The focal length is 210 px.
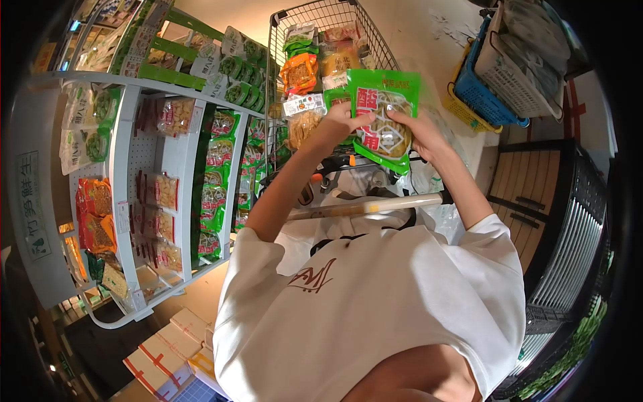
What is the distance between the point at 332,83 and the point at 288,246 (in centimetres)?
127.2

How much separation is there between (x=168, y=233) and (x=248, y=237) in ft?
2.181

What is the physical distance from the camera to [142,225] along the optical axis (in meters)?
0.675

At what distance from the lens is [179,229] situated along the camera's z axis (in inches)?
27.85

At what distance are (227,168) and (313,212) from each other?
24.58 inches

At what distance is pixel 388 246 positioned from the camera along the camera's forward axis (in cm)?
30.0

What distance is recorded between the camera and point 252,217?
14.42 inches

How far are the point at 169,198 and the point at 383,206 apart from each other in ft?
2.516

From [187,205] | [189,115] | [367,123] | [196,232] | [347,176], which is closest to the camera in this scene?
[367,123]

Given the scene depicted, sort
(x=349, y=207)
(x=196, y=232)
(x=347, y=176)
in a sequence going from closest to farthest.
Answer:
(x=349, y=207)
(x=196, y=232)
(x=347, y=176)

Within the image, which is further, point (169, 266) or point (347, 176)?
point (347, 176)

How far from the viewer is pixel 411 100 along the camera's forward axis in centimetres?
29.9

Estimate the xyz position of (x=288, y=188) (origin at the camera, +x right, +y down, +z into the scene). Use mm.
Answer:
(-38, -30, 354)

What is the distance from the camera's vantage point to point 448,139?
3.536 feet

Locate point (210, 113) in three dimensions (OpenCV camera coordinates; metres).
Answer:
(-0.449, -0.414, 0.779)

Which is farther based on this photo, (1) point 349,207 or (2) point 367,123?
(1) point 349,207

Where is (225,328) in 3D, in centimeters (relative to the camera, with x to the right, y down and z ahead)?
(-10.2, 14.9, 20.0)

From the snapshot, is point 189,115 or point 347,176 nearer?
point 189,115

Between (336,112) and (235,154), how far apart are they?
686mm

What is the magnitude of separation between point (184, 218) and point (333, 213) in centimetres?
57.8

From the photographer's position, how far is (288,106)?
23.76 inches

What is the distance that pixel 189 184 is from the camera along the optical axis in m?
0.668

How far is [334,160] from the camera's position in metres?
0.479
